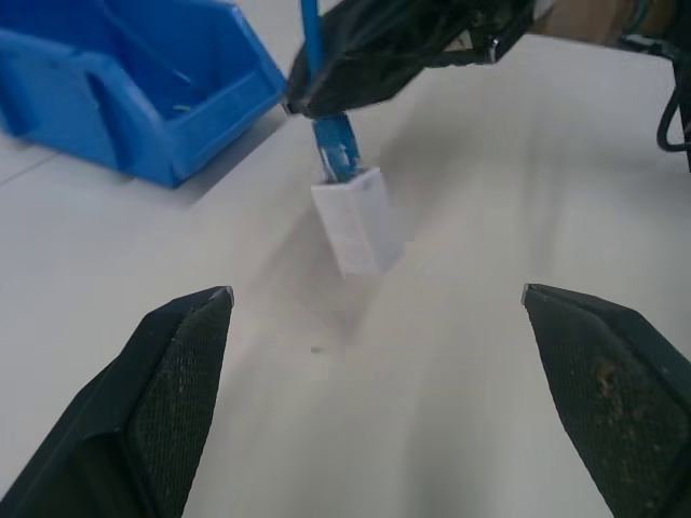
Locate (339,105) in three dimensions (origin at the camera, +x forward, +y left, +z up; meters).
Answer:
(0.136, 0.002, 0.050)

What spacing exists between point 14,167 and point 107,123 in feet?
0.302

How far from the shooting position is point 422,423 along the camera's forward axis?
0.543 ft

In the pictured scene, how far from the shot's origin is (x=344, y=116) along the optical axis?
0.474 ft

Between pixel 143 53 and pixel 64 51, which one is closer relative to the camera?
pixel 64 51

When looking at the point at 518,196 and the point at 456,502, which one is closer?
the point at 456,502

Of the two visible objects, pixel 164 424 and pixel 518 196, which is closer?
pixel 164 424

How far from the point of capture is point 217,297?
0.094 m

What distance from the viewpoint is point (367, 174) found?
14.6 cm

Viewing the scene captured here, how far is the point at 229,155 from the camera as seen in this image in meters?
0.294

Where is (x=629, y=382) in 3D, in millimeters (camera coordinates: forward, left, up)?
(66, -44, -19)

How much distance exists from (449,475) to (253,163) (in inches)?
8.79

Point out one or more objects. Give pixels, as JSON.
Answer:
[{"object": "white coupler", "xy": [356, 221]}]

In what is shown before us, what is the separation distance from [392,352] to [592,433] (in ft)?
0.382

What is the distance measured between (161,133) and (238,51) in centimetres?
10.5

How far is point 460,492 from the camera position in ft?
0.486

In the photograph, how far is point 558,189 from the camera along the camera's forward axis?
28.5cm

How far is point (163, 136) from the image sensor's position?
22.2cm
